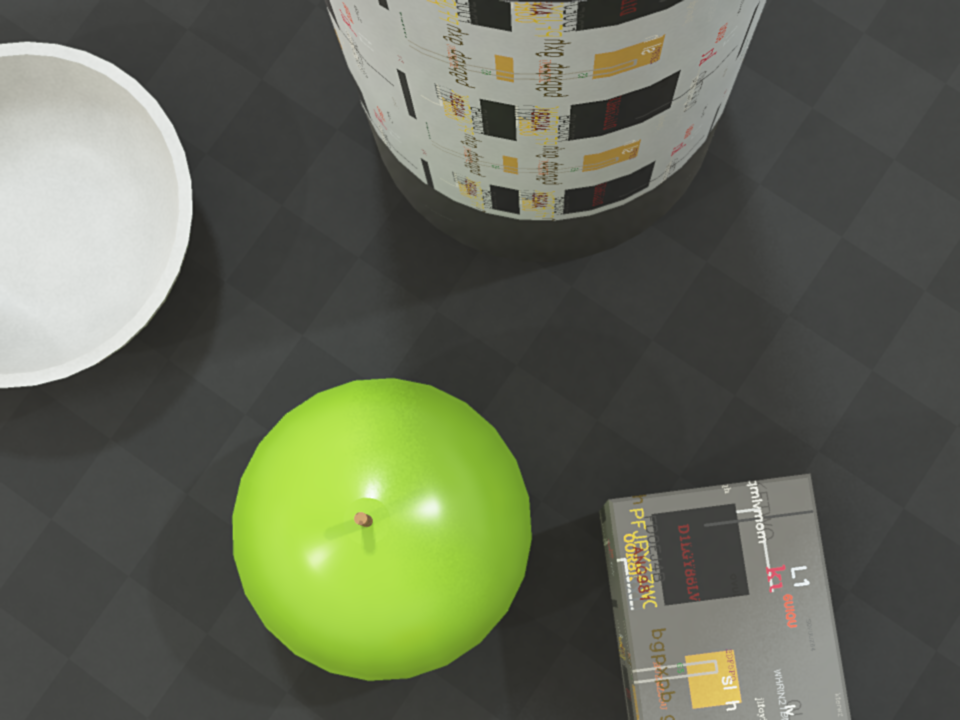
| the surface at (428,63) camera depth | 9 inches |
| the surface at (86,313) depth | 14 inches |
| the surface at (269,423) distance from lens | 13 inches |
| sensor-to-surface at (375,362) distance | 14 inches |
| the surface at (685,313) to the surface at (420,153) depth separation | 2 inches |
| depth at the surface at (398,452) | 11 inches |
